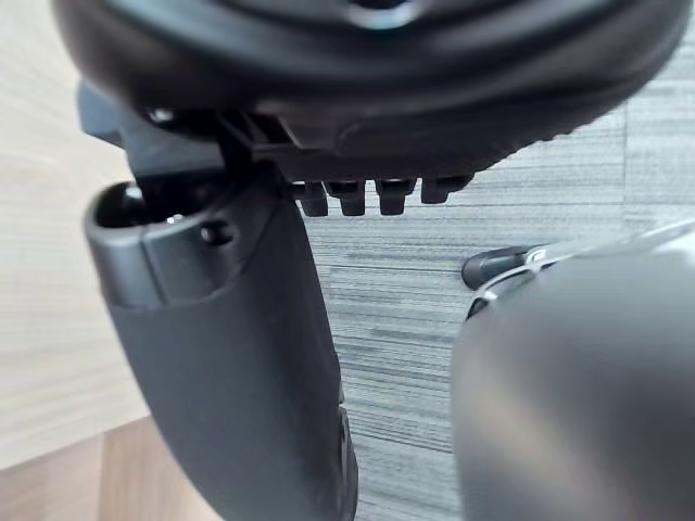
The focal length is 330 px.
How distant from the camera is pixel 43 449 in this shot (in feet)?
0.892

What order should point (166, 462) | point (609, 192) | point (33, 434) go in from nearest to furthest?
1. point (33, 434)
2. point (609, 192)
3. point (166, 462)

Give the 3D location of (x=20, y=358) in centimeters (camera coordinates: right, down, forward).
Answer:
(-26.8, 7.5, 25.6)

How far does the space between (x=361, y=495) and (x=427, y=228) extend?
509 millimetres

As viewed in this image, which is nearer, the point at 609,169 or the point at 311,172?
the point at 311,172

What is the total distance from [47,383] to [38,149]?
0.641 ft

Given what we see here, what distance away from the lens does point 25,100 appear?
244 mm

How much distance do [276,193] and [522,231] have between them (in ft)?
1.883

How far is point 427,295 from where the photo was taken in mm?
592

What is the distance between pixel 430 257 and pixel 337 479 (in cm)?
53.4

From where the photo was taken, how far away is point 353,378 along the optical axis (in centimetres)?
62.2

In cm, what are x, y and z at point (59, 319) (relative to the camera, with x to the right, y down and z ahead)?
(-25.8, 4.7, 28.2)

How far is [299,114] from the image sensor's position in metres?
0.050

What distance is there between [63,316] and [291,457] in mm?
326

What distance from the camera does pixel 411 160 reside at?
0.066m

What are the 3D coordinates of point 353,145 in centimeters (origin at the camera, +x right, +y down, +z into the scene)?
(0.0, -2.2, 5.9)

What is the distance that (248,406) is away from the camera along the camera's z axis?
6.1cm

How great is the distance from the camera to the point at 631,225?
1.670 feet

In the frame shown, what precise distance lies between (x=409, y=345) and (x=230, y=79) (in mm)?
590

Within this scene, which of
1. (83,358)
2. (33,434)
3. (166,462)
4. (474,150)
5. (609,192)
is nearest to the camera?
(474,150)

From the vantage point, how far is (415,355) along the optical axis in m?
0.593

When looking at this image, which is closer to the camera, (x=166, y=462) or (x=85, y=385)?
(x=85, y=385)

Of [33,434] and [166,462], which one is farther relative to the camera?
[166,462]
